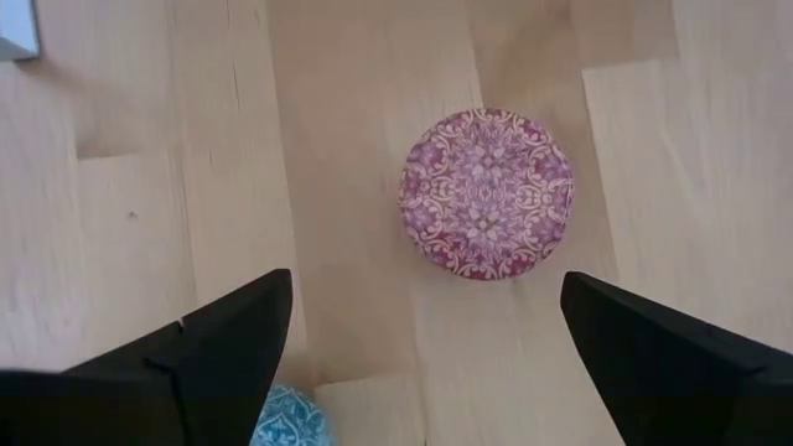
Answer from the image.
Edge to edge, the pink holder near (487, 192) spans 6 centimetres.
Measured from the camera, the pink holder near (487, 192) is 14 centimetres away.
